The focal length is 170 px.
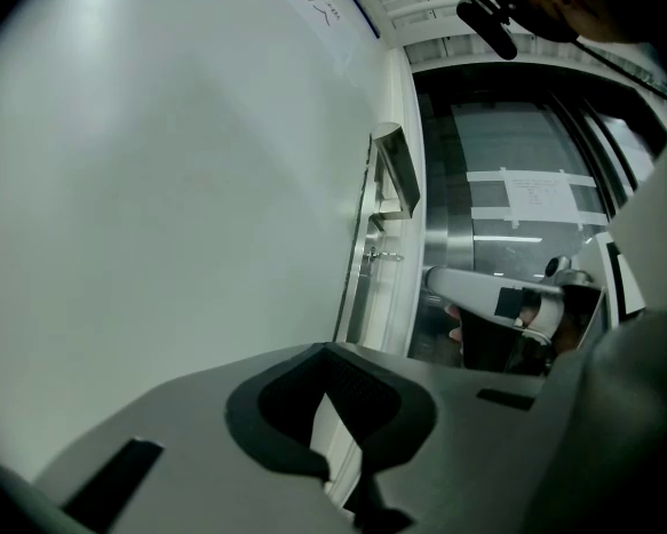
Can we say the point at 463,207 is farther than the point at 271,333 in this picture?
Yes

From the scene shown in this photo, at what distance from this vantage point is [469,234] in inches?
20.24

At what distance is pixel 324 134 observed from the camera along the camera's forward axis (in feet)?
0.47

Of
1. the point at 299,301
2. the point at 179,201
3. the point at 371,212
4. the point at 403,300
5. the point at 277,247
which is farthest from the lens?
the point at 403,300

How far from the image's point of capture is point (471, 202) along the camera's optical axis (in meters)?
0.53

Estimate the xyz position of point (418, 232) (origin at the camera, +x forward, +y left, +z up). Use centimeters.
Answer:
(31.8, -16.7, 6.6)

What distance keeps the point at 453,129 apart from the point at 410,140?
61.0 cm

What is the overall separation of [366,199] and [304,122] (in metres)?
0.12

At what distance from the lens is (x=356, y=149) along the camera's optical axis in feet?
0.64

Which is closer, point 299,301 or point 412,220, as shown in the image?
point 299,301

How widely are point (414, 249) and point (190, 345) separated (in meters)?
0.34

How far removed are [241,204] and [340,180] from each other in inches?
4.63

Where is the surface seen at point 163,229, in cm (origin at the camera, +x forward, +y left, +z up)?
(5.6, 7.7, 1.7)

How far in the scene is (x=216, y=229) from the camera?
0.258 feet

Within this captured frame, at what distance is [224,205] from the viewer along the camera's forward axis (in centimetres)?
8.0

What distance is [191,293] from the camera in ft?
0.23

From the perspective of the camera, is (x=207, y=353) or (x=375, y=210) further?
(x=375, y=210)

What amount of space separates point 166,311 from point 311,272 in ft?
0.35

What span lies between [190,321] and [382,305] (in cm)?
23.6

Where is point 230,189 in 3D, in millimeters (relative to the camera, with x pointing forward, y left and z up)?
(81, 57, 44)

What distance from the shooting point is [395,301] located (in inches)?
10.39

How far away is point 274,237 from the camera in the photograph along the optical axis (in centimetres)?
11.1

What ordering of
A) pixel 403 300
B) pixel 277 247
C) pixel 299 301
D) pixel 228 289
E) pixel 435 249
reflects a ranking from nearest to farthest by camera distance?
pixel 228 289
pixel 277 247
pixel 299 301
pixel 403 300
pixel 435 249
